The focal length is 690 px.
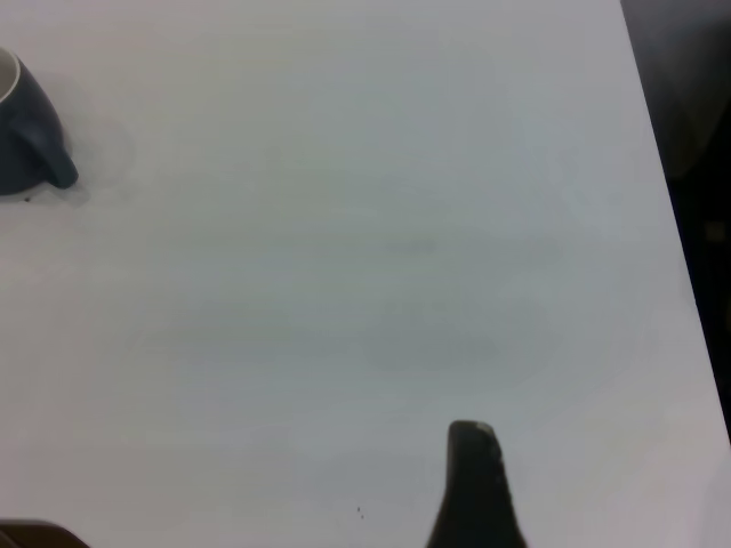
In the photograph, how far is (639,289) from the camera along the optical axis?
52.5cm

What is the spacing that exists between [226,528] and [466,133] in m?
0.366

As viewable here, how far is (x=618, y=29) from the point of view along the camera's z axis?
2.163 feet

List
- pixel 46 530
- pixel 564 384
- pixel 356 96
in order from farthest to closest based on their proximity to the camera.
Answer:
pixel 356 96 → pixel 564 384 → pixel 46 530

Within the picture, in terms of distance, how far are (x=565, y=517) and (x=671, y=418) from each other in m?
0.104

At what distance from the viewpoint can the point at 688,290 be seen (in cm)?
52.5

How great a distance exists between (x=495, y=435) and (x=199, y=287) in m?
0.237

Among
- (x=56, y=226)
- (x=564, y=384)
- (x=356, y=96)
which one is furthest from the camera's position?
(x=356, y=96)

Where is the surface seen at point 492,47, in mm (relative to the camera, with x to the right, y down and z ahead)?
(123, -215, 644)

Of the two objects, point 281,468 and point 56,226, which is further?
point 56,226

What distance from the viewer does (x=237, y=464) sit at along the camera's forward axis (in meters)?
0.454

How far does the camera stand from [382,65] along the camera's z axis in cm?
62.9

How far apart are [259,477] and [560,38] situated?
0.477 m

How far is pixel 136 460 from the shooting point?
17.89 inches

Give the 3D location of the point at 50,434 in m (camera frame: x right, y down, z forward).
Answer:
(-0.203, 0.102, 0.461)

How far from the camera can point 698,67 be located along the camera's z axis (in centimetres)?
95.8

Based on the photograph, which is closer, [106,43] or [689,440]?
[689,440]

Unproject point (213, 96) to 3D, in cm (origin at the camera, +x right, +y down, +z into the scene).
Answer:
(-12.7, -16.0, 60.7)

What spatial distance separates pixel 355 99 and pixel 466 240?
168mm

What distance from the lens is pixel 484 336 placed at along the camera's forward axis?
503mm

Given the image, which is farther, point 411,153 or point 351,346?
point 411,153

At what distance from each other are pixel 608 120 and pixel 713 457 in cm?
29.2

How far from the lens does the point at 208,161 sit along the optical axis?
573 mm
